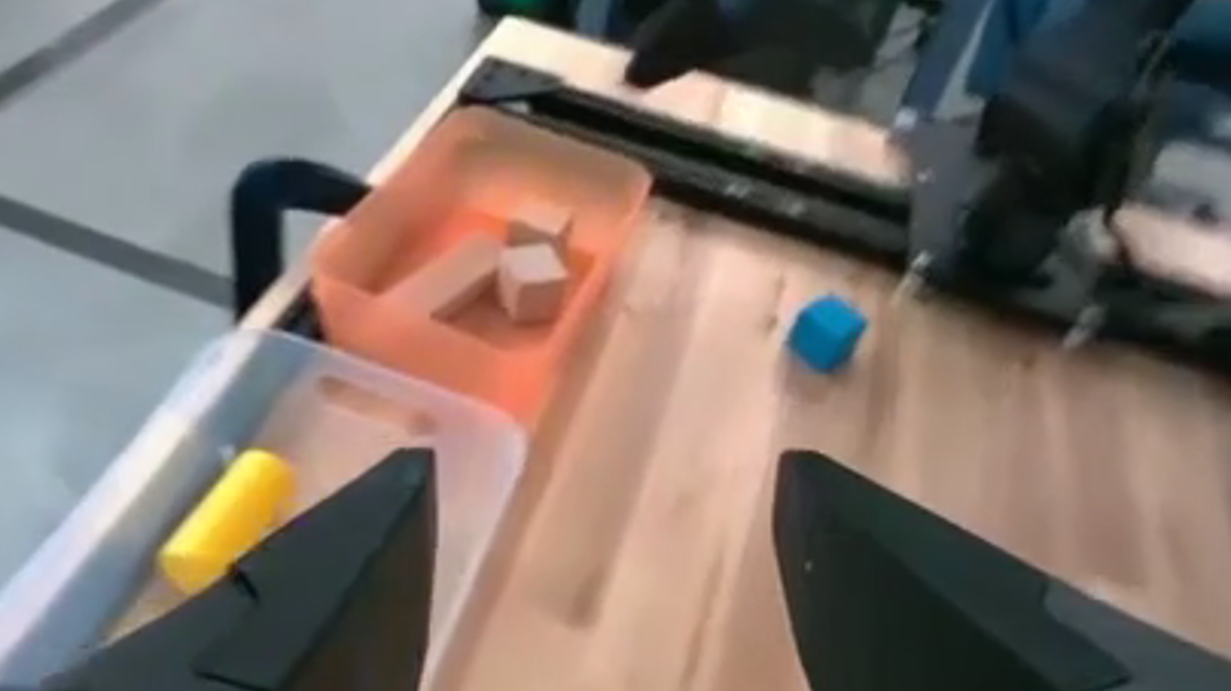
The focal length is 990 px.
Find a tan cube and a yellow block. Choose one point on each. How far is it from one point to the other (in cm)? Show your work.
Tan cube: pixel (531, 263), depth ~ 55.1 cm
Yellow block: pixel (233, 519), depth ~ 41.4 cm
Difference in the image plane ~ 17.1 cm
Depth difference = 55.1 - 41.4 = 13.7 cm
Distance = sqrt(difference in the image plane**2 + depth difference**2) = sqrt(17.1**2 + 13.7**2) = 21.9 cm
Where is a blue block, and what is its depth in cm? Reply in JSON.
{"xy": [827, 330], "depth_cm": 56.5}
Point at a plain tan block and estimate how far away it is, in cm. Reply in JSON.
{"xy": [449, 284], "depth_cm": 52.9}
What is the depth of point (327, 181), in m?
0.57
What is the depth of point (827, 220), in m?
0.67
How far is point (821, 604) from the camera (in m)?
0.09
